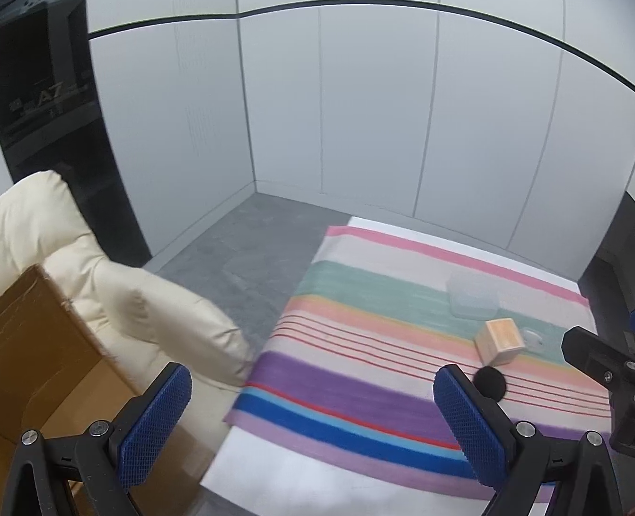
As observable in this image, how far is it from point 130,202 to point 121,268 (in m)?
0.713

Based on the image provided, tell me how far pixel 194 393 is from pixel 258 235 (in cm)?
102.8

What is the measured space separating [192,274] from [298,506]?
3.527 ft

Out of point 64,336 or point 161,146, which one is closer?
point 64,336

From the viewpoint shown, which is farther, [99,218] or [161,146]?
[161,146]

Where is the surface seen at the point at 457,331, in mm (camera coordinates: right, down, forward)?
(206, 104, 380)

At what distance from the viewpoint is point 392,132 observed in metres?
1.097

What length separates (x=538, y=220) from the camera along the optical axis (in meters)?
0.966

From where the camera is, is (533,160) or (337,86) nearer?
(533,160)

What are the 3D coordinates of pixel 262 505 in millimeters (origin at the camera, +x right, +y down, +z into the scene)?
(-56, 252, 213)

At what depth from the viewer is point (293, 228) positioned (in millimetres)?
1369

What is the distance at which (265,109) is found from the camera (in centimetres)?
129.6

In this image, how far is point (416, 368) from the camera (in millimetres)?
340

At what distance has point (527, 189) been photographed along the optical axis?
0.926 metres

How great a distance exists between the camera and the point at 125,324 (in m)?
0.398

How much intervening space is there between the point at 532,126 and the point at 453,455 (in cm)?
110.3

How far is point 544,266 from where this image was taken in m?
1.054

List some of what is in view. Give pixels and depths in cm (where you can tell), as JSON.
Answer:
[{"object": "cream chair", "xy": [76, 257], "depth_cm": 39.0}, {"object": "cardboard box", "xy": [23, 355]}]
